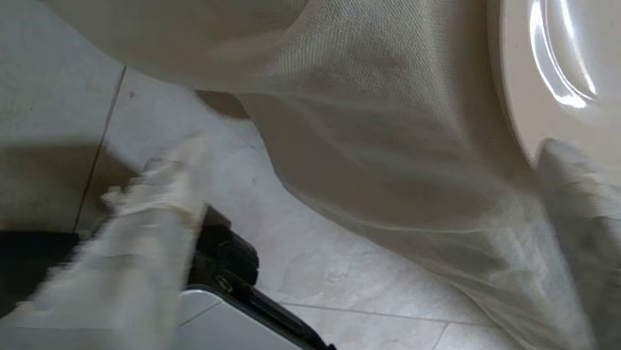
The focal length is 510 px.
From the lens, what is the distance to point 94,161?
62.9 centimetres

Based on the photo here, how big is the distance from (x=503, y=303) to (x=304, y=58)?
0.233m

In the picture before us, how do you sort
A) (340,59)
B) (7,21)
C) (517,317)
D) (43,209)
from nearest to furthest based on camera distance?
(340,59) → (517,317) → (7,21) → (43,209)

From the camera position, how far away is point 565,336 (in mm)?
324

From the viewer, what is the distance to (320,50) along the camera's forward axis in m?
0.169

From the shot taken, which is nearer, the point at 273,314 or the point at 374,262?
the point at 273,314

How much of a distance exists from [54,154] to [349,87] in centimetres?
52.8

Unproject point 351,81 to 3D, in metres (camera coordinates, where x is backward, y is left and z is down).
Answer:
(-0.177, -0.014, -0.032)

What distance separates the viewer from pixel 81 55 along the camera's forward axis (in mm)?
581

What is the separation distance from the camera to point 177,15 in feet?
0.633

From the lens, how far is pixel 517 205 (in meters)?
0.207

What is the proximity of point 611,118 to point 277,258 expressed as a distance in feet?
2.092

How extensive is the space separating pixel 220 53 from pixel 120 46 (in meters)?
0.073

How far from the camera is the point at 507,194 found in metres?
0.201

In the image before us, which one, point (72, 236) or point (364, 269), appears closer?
point (72, 236)

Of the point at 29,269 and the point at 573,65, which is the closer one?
the point at 573,65

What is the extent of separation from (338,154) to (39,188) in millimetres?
492

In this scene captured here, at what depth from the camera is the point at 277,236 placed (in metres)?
0.778

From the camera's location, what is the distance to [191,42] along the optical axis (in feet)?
0.675

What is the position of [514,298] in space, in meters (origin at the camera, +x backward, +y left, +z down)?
(-0.305, -0.124, 0.075)

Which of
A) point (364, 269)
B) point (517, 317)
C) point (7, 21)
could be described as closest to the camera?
point (517, 317)

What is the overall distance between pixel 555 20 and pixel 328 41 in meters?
0.077

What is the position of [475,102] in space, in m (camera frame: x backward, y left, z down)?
(-0.171, -0.056, -0.024)
